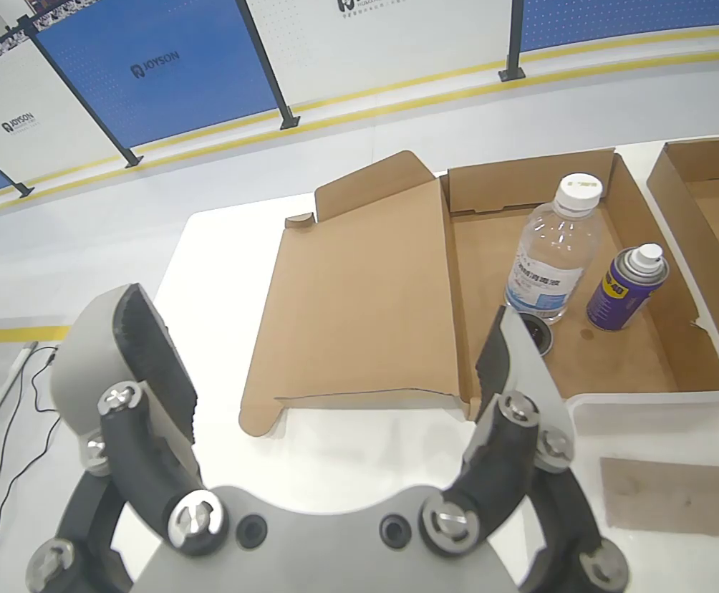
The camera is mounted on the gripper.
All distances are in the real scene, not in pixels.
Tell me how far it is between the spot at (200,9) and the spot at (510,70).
roughly 191.6 centimetres

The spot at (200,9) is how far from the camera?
Approximately 185.4 centimetres.

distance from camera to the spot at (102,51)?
About 202.1 centimetres from the camera.

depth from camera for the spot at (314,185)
Somewhere near 193.3 centimetres.

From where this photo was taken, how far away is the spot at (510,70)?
It's 211.3 centimetres away.

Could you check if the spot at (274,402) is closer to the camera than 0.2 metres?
No

